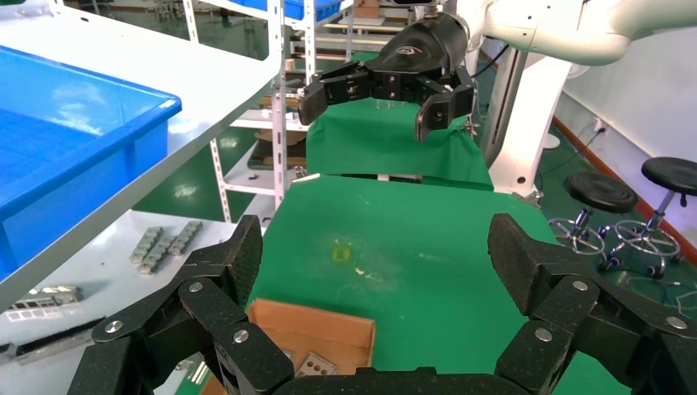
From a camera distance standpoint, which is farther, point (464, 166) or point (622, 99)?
point (622, 99)

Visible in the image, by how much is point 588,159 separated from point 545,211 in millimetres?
984

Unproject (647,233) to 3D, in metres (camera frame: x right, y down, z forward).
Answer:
(1.624, 0.171, 1.931)

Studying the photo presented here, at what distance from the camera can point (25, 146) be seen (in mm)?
372

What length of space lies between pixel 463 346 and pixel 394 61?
41.3cm

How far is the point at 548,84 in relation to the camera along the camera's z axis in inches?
64.25

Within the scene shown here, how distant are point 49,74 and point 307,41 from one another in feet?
3.391

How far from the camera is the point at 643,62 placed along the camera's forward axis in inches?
95.30

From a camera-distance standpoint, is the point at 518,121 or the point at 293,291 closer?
the point at 293,291

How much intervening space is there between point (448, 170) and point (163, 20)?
16.892 ft

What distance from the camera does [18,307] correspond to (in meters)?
0.676

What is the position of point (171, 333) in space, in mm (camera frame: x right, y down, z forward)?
(-49, 36, 98)

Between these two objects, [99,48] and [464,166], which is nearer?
[99,48]

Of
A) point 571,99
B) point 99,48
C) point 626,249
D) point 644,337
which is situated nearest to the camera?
point 644,337

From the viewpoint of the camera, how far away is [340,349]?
510mm

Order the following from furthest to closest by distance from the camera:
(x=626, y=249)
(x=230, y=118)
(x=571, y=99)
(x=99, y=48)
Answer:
1. (x=571, y=99)
2. (x=626, y=249)
3. (x=99, y=48)
4. (x=230, y=118)

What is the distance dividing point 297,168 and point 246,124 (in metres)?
0.340

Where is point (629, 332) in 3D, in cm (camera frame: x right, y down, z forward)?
(7.4, 3.5, 9.4)

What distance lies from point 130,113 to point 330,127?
1015mm

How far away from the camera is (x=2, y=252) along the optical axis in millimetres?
227

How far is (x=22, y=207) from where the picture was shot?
0.228 m

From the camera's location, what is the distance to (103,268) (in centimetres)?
77.7

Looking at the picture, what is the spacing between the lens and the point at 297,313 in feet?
1.673
